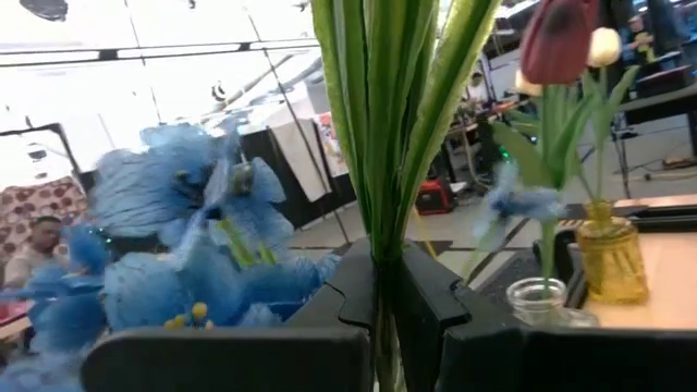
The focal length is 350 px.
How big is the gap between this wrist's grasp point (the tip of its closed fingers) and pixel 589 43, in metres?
0.172

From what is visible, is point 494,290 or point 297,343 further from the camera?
point 494,290

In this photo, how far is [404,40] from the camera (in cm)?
8.0

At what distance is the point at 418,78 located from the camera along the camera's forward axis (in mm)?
87

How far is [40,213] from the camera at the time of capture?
233.1 cm

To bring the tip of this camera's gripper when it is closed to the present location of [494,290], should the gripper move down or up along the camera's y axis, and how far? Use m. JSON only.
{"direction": "down", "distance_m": 0.259}

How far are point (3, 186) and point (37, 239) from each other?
1.260 feet

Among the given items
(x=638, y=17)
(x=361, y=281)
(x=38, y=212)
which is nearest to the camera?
(x=361, y=281)

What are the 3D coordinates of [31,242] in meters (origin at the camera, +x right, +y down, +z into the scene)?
(-2.088, 0.279, 2.276)

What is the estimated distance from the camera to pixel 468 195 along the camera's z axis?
4325 millimetres

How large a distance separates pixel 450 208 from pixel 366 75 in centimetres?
415.9

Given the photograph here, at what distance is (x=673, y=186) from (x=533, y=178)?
3.469m

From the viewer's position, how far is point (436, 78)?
8.4cm

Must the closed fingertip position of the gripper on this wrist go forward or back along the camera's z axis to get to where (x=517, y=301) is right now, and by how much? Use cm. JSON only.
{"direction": "forward", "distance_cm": 19.2}

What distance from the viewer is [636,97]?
1.062 m

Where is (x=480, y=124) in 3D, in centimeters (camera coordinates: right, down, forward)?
(149.7, -86.4, 406.9)

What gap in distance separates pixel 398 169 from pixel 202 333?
0.207 feet

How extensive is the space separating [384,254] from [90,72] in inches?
139.17

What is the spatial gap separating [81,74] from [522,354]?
3563 mm

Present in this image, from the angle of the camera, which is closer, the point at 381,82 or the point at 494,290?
the point at 381,82

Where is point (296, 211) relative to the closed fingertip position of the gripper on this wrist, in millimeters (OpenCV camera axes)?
(-815, 163, 5116)

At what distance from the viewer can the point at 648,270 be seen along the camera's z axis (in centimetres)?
48.7

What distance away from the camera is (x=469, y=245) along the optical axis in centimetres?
297.3

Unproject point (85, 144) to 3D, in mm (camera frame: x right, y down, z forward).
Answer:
(-2010, -417, 2640)

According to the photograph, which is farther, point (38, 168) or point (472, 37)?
point (38, 168)

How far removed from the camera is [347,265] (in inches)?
3.33

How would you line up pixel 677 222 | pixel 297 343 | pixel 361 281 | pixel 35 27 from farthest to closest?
pixel 35 27, pixel 677 222, pixel 361 281, pixel 297 343
